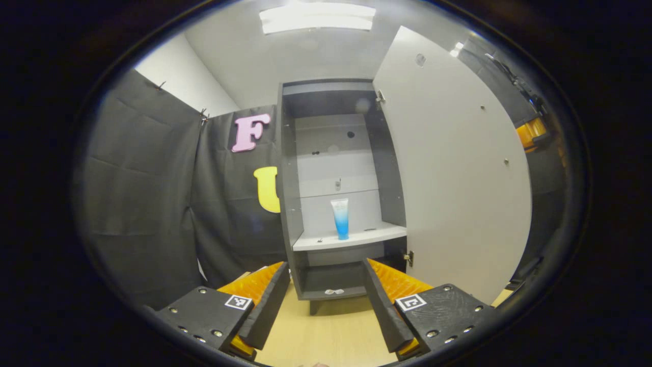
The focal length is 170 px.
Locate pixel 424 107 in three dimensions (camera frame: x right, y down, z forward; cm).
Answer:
(23.6, -20.8, 28.9)

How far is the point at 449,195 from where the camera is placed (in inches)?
10.26

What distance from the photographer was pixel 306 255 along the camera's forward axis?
64.0cm

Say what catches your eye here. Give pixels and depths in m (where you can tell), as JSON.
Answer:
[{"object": "grey cabinet", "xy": [288, 168]}, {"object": "white shelf", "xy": [356, 238], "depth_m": 0.472}, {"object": "light wooden table", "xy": [330, 331]}]

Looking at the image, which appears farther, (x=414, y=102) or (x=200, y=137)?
(x=200, y=137)

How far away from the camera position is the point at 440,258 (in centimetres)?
27.0

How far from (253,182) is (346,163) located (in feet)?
2.087

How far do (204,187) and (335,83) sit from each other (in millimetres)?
1112

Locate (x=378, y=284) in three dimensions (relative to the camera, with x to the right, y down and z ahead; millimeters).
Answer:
(40, 83, 95)

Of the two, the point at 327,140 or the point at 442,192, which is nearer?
the point at 442,192

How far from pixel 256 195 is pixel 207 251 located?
623mm

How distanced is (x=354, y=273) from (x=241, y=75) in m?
2.988

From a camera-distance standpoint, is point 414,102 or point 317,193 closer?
point 414,102

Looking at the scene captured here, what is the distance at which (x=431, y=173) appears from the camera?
32.2cm

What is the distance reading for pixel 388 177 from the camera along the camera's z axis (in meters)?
0.605

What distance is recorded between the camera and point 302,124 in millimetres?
804

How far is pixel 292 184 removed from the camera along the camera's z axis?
59.1 cm

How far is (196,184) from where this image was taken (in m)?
0.929
